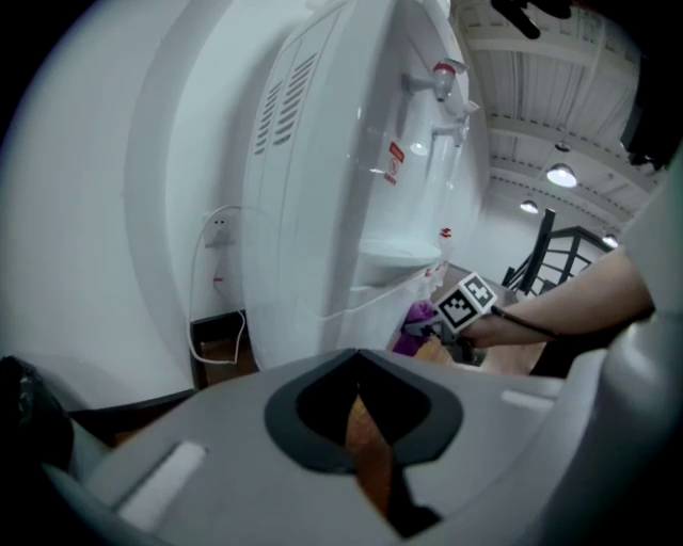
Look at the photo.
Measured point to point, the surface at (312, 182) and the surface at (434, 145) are 24.5 cm apart.
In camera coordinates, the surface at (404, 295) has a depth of 27.7 cm.
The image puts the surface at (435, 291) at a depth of 124.3 cm.
